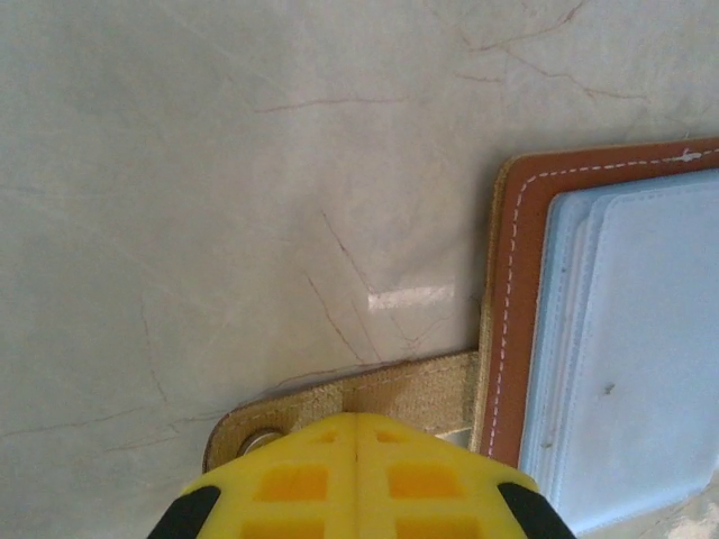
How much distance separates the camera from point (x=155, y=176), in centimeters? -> Around 6.5 centimeters
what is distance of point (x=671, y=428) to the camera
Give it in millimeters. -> Around 113 millimeters
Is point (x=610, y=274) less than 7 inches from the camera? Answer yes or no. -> Yes
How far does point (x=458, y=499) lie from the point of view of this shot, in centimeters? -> Around 6.0 centimeters
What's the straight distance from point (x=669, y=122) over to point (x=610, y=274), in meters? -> Around 0.035 meters
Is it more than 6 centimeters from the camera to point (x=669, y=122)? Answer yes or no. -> Yes
